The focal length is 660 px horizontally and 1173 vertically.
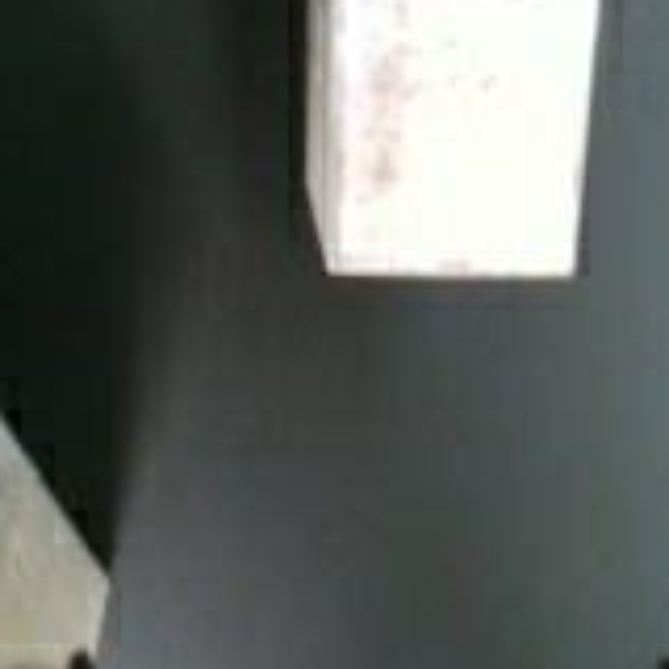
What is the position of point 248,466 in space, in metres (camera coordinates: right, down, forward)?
(-0.015, 0.013, 0.112)

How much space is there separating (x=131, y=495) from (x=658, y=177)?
93 millimetres

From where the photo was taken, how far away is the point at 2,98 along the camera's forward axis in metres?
0.10

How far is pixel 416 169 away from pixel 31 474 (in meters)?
0.07

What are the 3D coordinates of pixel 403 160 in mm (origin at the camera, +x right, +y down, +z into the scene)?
(8, -11, 72)

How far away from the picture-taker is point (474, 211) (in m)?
0.07

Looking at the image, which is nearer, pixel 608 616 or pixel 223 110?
pixel 223 110

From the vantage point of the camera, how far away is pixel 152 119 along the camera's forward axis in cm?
10.0

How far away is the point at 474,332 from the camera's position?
0.370 feet

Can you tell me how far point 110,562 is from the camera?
0.11m

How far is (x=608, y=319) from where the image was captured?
0.380 ft

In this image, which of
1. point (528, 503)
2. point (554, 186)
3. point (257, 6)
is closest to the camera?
point (554, 186)

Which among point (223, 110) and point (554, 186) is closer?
point (554, 186)

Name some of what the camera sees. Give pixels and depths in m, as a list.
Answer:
- leg (462, 119): 0.072 m
- dark table (357, 495): 0.116 m

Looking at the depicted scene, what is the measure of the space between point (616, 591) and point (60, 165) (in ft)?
0.35

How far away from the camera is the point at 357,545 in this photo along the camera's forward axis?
0.12 metres

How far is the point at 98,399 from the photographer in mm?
107
